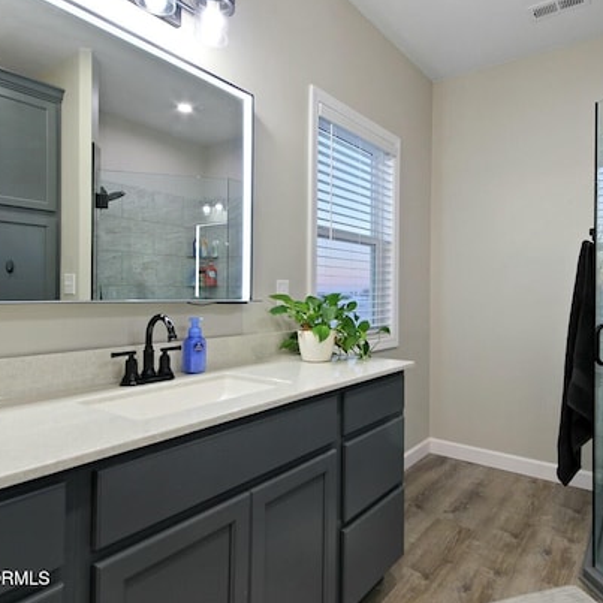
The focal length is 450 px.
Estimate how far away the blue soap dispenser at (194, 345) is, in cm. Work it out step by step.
Opposite edges: (194, 316), (194, 374)
True size ≈ 19.9 cm
Size in pixels = 374 - 316 = 58 px
Depth = focal length · true size / size in pixels = 450 · 19.9 / 58 = 154.4 cm
